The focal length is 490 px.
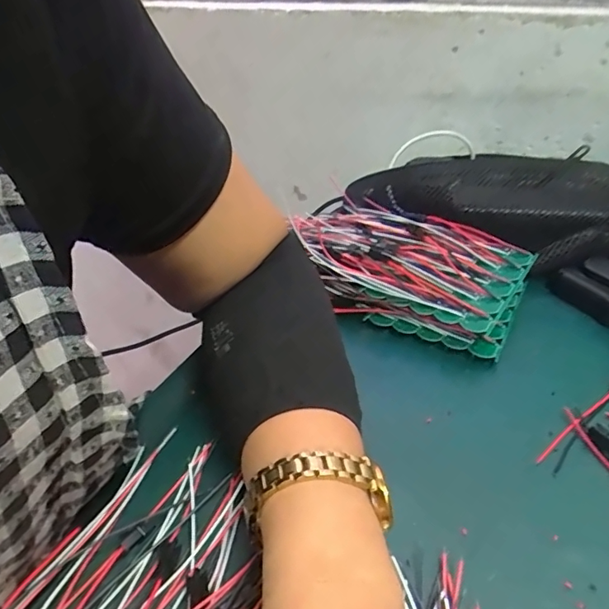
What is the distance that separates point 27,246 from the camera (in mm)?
145

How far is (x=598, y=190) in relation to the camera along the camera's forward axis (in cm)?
40.9

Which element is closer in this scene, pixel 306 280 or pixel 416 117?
pixel 306 280

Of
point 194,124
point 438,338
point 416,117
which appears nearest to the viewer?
point 194,124

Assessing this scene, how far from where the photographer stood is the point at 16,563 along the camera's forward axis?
18.2cm

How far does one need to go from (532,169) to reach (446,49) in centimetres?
16.8

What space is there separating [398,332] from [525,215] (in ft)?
0.530

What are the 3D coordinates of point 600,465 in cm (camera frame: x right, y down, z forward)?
(15.9, 8.7, 26.4)

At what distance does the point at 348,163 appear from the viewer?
0.599 meters

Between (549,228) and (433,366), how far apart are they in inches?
6.42

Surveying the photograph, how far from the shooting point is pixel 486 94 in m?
0.486

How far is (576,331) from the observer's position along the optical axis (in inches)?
14.09

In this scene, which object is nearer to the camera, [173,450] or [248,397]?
[248,397]

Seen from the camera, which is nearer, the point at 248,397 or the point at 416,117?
the point at 248,397

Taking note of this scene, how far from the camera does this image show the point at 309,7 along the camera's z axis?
54.6 cm

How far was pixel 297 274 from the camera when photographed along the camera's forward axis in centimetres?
30.6

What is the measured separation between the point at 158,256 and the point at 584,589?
25.9 centimetres

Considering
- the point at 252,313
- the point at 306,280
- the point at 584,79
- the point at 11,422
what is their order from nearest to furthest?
the point at 11,422
the point at 252,313
the point at 306,280
the point at 584,79

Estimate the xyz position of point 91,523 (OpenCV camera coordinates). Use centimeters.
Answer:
(-10.2, 10.5, 23.5)

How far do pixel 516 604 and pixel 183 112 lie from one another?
264 mm

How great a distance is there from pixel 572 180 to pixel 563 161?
3.4cm

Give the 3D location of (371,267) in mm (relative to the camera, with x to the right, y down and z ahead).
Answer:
(51, -28, 368)

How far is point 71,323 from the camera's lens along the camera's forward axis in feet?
0.519
